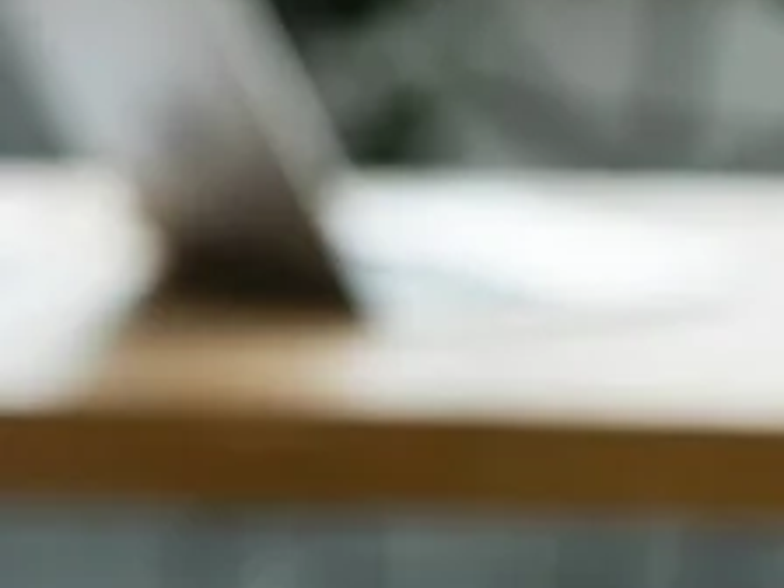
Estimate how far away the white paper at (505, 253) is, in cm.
374.4
